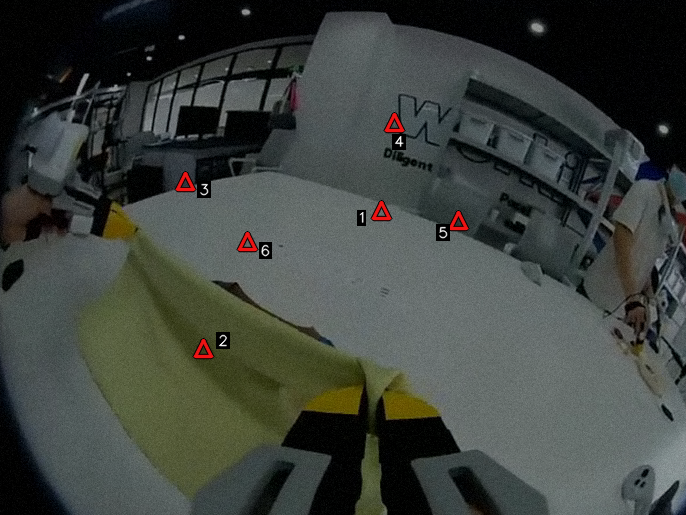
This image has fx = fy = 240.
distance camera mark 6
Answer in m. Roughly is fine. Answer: 0.4 meters
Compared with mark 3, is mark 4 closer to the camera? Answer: nope
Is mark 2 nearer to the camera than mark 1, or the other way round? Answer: mark 2
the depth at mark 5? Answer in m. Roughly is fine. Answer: 1.6 meters
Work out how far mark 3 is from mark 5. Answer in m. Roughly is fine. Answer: 2.2 meters
